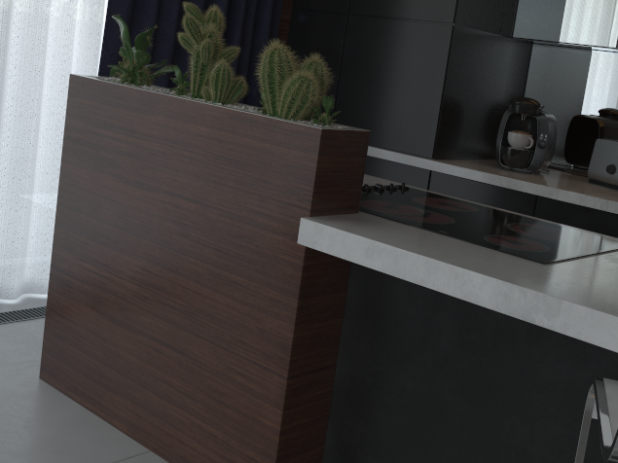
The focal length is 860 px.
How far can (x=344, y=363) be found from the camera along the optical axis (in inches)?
85.0

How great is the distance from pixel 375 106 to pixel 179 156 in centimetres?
163

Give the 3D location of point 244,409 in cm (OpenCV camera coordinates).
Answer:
(-16, 43, 215)

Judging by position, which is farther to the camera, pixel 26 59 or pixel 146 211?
pixel 26 59

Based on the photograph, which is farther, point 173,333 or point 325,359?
point 173,333

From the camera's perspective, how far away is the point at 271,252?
206 centimetres

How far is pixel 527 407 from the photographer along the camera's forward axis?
71.6 inches

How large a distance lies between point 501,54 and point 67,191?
80.8 inches

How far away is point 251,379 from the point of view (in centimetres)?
213

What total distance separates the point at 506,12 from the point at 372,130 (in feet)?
2.60

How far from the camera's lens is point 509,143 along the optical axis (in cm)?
352

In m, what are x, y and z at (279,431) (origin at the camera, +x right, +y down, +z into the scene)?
(-0.07, 0.47, 2.07)

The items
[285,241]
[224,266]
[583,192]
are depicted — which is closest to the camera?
[285,241]

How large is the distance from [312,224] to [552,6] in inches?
87.8

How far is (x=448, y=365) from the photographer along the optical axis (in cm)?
195

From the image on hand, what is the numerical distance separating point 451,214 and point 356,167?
34 cm

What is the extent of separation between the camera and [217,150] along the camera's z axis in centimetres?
216

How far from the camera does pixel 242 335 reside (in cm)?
214

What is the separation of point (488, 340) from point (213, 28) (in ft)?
3.59

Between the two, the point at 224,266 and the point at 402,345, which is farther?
the point at 224,266

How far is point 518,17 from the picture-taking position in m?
3.75

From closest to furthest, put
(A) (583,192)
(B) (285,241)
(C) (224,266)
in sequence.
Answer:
(B) (285,241) < (C) (224,266) < (A) (583,192)

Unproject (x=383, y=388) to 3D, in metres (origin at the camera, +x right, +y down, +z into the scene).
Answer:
(0.18, 0.37, 2.08)
